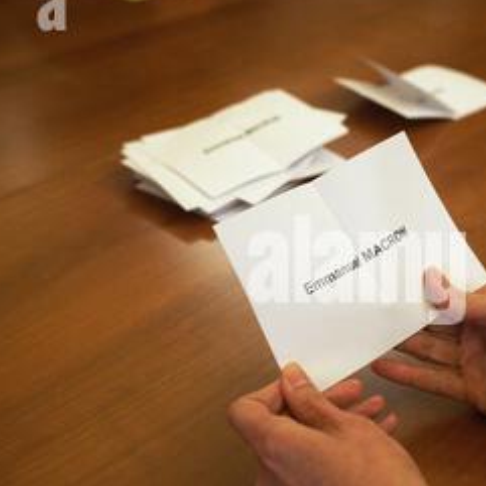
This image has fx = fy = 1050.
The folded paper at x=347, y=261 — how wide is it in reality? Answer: 131 mm.
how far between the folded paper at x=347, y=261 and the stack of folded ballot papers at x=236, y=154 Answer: 281 mm.
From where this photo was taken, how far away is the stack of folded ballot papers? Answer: 874 mm.
